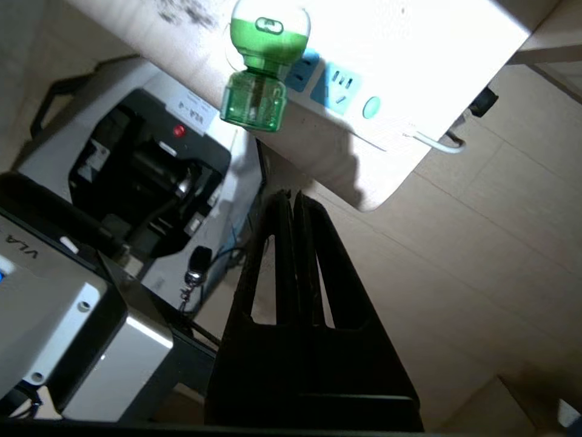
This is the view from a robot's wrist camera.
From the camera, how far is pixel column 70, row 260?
Depth: 36.1 cm.
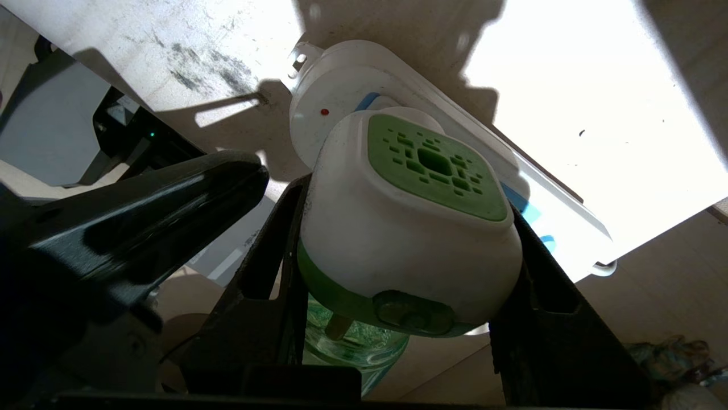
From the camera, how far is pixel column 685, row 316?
Depth: 130.4 cm.
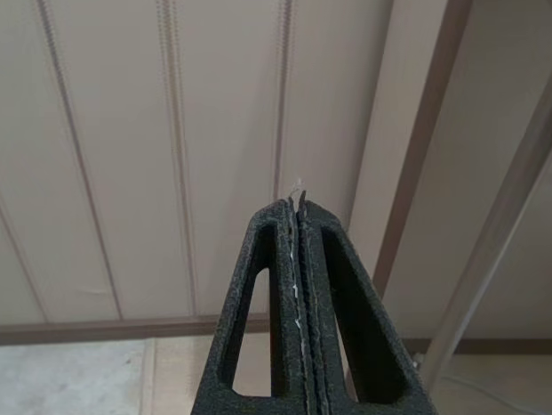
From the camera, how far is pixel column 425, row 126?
Depth: 51.1 cm.
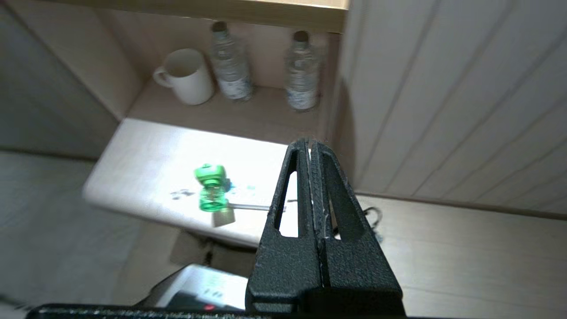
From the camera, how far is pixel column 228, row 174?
Depth: 58.7 cm.
